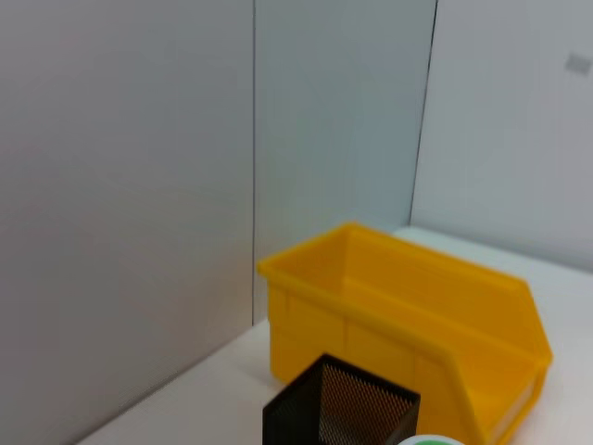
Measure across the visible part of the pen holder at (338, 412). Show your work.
Physical size ≈ 9.1 cm
Edges: (271, 400), (420, 400)
Size in pixels = 420 − 271 = 149 px
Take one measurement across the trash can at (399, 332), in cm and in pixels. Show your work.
Physical size ≈ 24.4 cm
Edges: (268, 287), (544, 382)
Size in pixels = √((544 − 268)² + (382 − 287)²) = 292 px
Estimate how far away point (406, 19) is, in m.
0.746
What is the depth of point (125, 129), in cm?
41.9
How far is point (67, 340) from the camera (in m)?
0.424
